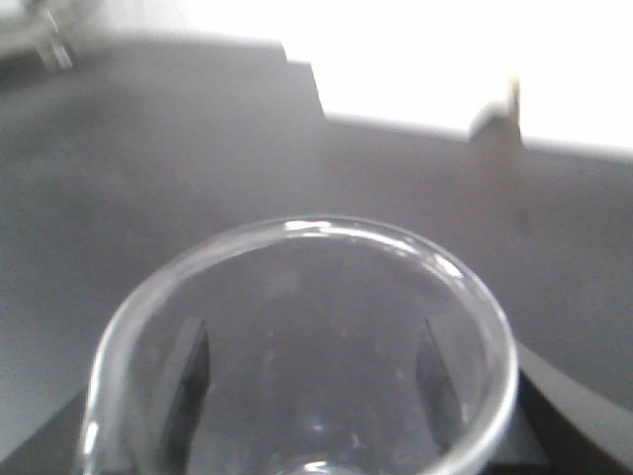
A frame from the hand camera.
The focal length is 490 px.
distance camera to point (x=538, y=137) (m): 0.358
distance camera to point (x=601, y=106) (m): 0.311
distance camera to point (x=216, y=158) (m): 0.470
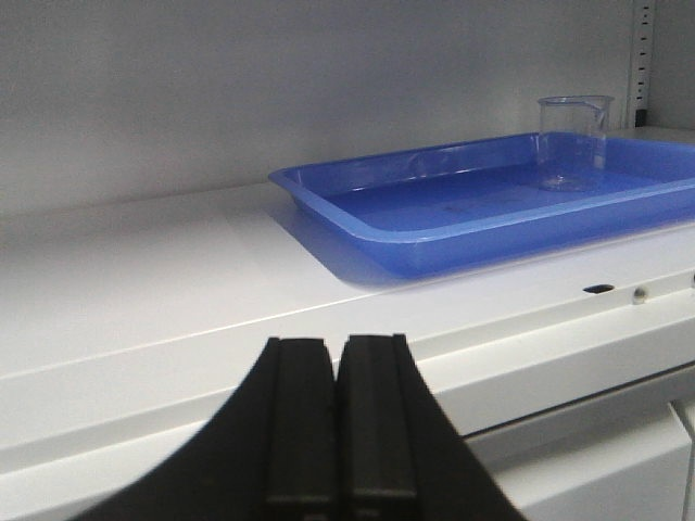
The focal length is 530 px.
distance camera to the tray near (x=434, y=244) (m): 0.285
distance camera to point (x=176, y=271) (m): 0.356
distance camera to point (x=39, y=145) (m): 0.533
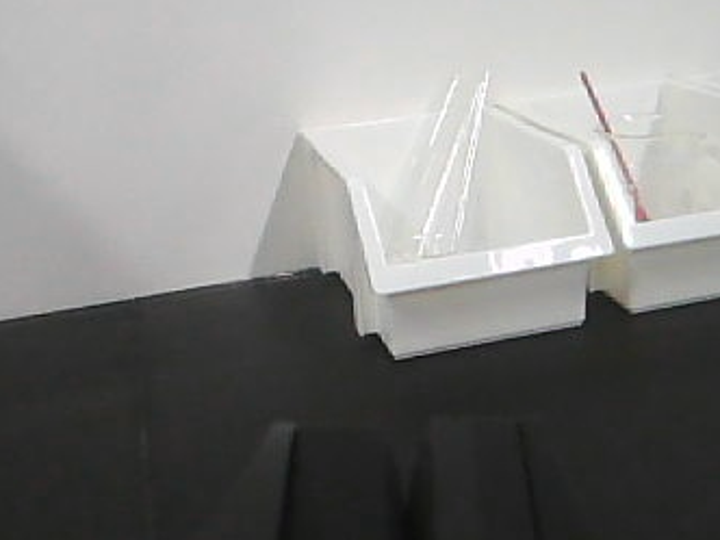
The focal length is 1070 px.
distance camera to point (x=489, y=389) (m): 0.613
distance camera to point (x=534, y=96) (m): 0.863
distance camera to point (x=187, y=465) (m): 0.568
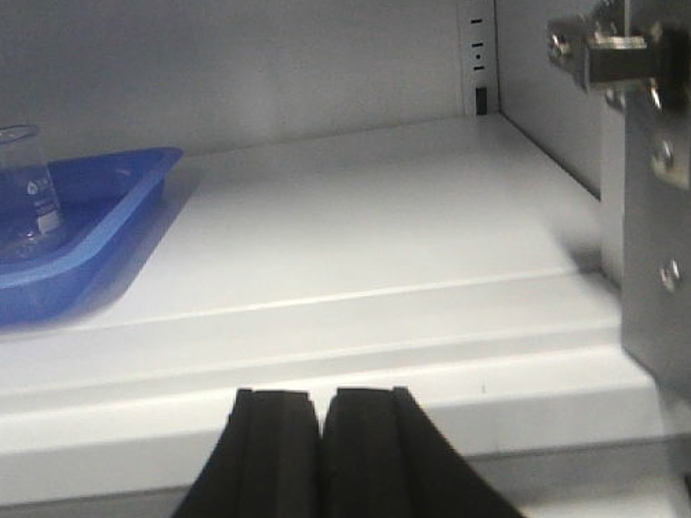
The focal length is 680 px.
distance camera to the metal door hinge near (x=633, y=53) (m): 0.196
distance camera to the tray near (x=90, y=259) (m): 0.322
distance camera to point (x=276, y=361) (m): 0.247
